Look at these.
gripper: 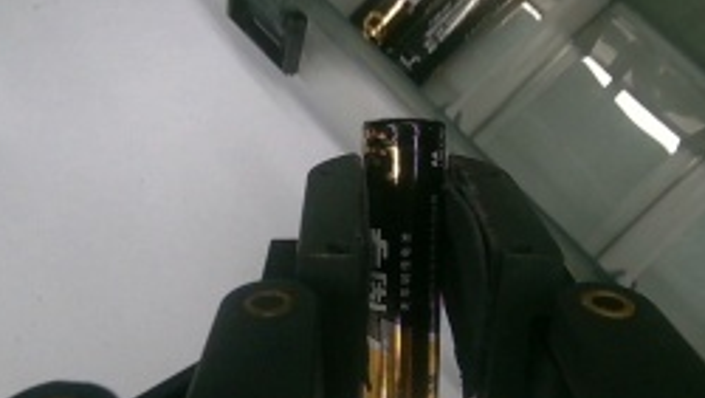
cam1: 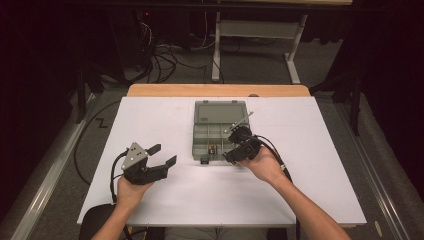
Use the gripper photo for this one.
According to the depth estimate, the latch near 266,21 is 161 mm from the camera.
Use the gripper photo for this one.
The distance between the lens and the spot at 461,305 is 87 mm.
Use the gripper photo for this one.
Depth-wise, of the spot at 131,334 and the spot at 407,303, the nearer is the spot at 407,303.
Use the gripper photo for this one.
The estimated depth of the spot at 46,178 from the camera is 186 mm.
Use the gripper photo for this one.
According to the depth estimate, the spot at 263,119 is 179 mm from the camera.
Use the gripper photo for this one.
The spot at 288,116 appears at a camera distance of 178 mm.
